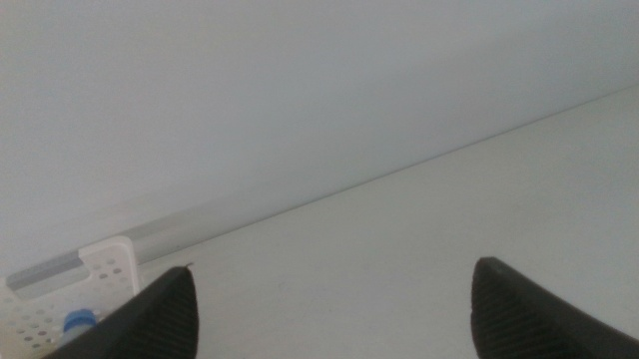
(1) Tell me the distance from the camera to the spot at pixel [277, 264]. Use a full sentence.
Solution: From where the picture was taken, the spot at pixel [277, 264] is about 0.610 m away.
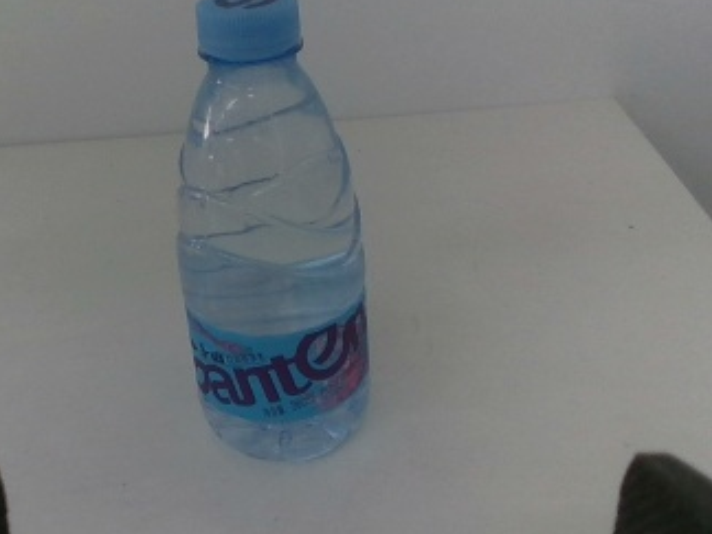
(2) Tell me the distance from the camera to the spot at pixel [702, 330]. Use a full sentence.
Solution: From where the picture was taken, the spot at pixel [702, 330] is about 0.436 m away.
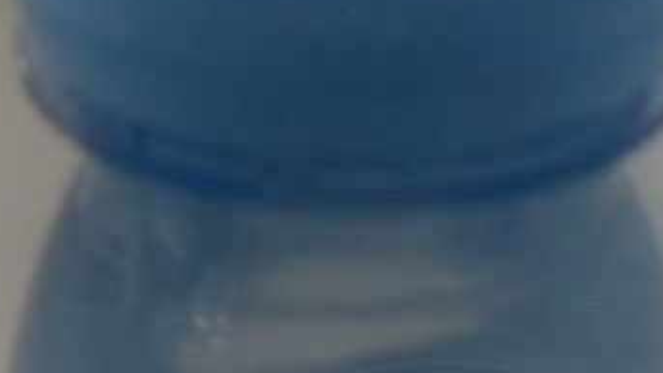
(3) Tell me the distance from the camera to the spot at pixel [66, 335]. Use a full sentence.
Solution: From where the picture was taken, the spot at pixel [66, 335] is about 0.235 m away.
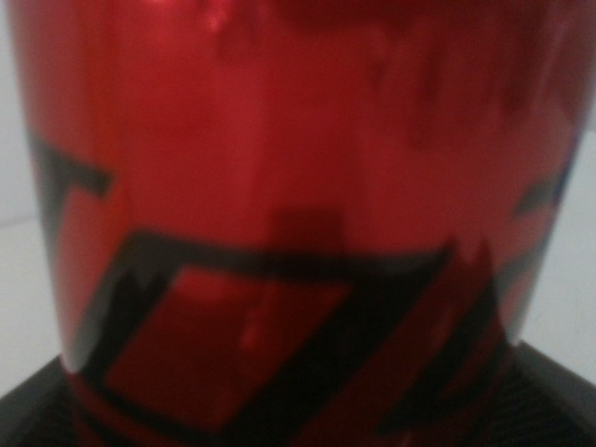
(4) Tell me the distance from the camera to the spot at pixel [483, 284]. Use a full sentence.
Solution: From where the picture was taken, the spot at pixel [483, 284] is about 0.243 m away.
